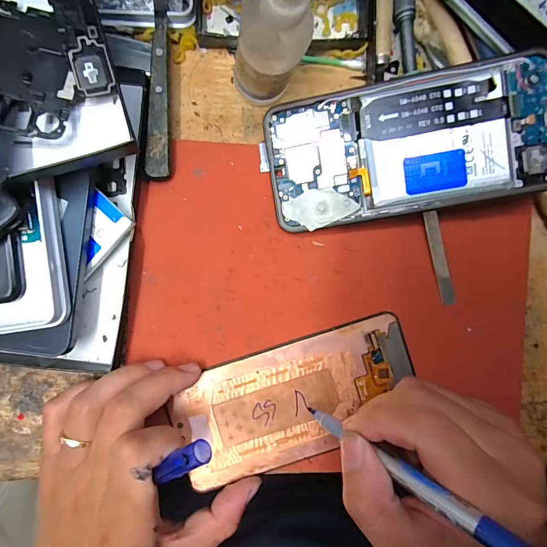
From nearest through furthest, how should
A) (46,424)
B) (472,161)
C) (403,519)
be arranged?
(403,519)
(46,424)
(472,161)

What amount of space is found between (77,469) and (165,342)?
0.081 m

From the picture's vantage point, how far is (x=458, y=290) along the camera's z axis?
0.818 feet

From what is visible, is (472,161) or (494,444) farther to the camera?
(472,161)

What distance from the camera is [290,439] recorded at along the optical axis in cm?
23.4

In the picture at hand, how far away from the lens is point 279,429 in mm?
233

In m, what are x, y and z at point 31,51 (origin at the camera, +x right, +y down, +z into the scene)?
(-0.122, -0.112, 0.178)

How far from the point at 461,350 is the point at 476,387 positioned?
25 mm

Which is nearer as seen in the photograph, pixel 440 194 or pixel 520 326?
pixel 440 194

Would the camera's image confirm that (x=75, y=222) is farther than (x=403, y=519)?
Yes

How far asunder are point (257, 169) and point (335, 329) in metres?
0.113

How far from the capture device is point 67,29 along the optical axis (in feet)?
0.595

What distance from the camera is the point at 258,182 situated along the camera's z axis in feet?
0.768

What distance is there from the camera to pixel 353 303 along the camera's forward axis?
0.241 meters

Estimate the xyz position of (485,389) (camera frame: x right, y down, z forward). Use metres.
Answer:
(0.135, 0.074, 0.249)

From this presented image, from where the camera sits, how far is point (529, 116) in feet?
0.720

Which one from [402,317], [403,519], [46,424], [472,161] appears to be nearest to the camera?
[403,519]

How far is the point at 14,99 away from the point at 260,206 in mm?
141

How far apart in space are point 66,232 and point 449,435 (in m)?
0.218

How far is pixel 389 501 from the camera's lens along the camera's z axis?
0.174 m

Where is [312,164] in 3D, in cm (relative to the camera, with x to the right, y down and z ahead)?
(2.2, -6.6, 22.6)

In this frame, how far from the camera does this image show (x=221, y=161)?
232 millimetres

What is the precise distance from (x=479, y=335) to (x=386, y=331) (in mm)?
61
